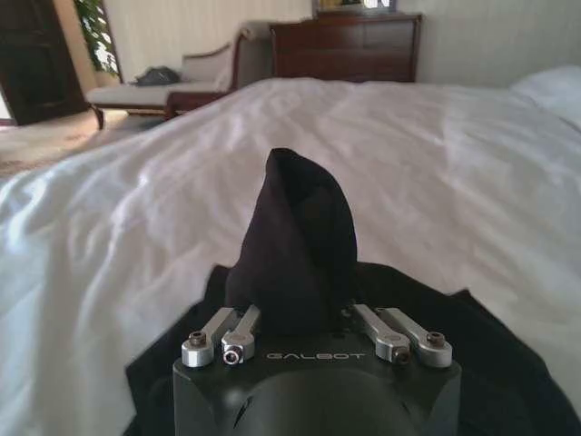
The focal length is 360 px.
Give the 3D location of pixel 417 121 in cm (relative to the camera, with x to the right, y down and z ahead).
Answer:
(29.9, -22.9, 80.7)

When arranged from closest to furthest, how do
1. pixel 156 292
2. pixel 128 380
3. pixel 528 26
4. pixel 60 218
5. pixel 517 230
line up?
pixel 128 380 < pixel 156 292 < pixel 517 230 < pixel 60 218 < pixel 528 26

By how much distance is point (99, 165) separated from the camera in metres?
0.643

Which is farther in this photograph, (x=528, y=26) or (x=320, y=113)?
(x=528, y=26)

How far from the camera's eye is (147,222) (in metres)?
0.454

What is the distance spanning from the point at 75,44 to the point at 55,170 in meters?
4.843

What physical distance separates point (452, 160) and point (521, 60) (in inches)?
113.87

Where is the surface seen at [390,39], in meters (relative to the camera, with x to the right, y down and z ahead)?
(0.764, -1.333, 2.576)

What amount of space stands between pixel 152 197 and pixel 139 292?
205 millimetres

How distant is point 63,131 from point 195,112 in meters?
3.352

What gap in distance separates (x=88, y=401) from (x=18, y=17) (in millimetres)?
4965

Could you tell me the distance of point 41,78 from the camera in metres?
4.030

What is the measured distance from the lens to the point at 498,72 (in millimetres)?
2818

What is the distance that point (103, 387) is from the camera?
0.247 meters

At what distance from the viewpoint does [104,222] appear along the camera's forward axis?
1.539ft

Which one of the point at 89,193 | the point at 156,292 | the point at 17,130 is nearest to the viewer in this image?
the point at 156,292

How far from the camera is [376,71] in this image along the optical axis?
2704 mm

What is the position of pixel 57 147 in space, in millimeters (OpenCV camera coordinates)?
(-2035, -659, 3130)

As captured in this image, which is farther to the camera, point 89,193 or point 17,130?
point 17,130

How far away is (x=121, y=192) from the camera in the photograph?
548 mm

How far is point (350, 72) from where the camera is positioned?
9.100ft

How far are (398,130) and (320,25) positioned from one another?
7.741 feet

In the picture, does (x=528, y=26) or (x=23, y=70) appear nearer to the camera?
(x=528, y=26)
